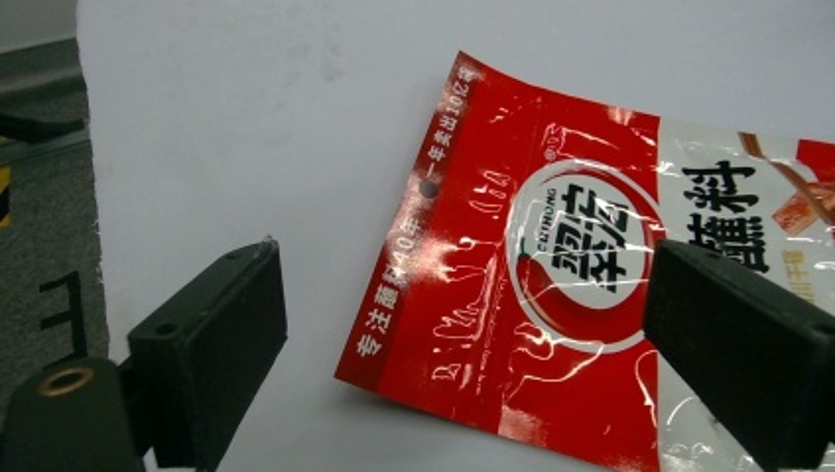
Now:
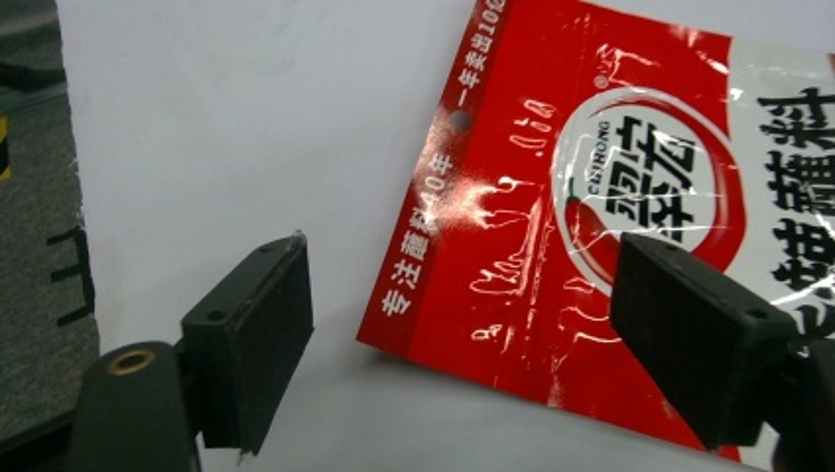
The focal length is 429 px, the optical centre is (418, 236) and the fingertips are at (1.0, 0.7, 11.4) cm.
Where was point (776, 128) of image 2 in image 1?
[697, 194]
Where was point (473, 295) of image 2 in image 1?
[435, 339]
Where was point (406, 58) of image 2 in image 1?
[385, 133]
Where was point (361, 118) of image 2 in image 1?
[344, 186]
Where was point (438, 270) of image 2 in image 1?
[405, 317]
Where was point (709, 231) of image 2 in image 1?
[638, 283]
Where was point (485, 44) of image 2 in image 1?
[451, 124]
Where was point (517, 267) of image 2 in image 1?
[474, 315]
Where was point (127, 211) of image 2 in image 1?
[139, 265]
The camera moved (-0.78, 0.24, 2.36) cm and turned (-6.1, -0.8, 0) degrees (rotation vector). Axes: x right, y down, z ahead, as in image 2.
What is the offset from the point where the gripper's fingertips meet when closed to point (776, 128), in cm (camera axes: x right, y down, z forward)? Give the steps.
In image 1: (697, 194)
Lens distortion: small
Corrected for the turn = (697, 194) rotated by (6.1, 0.8, 0) degrees = (710, 147)
Shift in x = 710 - 776 = -66 px
Pixels from centre = 710 - 418 = 292 px
Depth = (focal length * move right - pixels from centre * move ahead) / shift = (429 * (-0.78) - 292 * 2.36) / (-66) = (-334.62 - 689.12) / (-66) = -1023.74 / (-66) = 15.5 cm
Right of the camera: about 13.1 cm
Down from the camera: about -3.9 cm
From the fingertips = (right, down, depth) - fingertips = (13.1, -3.9, 15.5) - (1.0, 0.7, 11.4) = (12.1, -4.6, 4.1) cm
Between the fingers? no
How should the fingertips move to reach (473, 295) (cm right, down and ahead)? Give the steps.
In image 1: (435, 339)
Lens distortion: small
Corrected for the turn = (435, 339) rotated by (6.1, 0.8, 0) degrees = (441, 292)
Shift in x = 441 - 473 = -32 px
Pixels from centre = 441 - 418 = 23 px
Depth = (focal length * move right - pixels from centre * move ahead) / shift = (429 * (-0.78) - 23 * 2.36) / (-32) = (-334.62 - 54.28) / (-32) = -388.9 / (-32) = 12.2 cm
Right of the camera = (x - centre x) * depth / focal length = (473 - 418) * 12.2 / 429 = 1.6 cm
Down from the camera = (y - centre y) * depth / focal length = (295 - 236) * 12.2 / 429 = 1.7 cm
From the fingertips = (right, down, depth) - fingertips = (1.6, 1.7, 12.2) - (1.0, 0.7, 11.4) = (0.6, 1.0, 0.8) cm
Between the fingers? maybe
